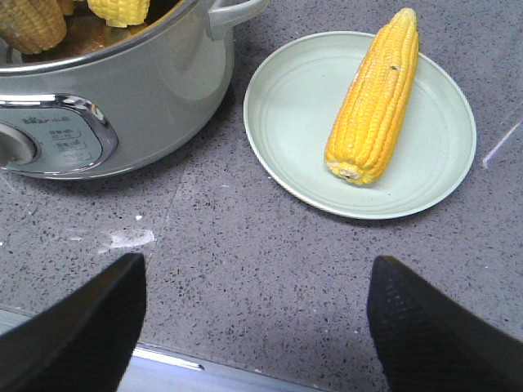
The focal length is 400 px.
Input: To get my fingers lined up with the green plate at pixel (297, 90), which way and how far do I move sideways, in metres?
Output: 0.036 m to the right.
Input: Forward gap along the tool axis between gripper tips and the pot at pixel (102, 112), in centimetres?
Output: 14.8 cm.
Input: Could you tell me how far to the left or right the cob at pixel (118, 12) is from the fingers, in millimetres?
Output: 109 mm to the left.
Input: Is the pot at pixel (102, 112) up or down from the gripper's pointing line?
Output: Up.
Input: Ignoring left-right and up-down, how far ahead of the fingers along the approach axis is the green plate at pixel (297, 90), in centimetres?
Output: 28.2 cm.
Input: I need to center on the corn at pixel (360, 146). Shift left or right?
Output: Right.
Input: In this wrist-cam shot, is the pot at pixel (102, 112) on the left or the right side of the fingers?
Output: Left.
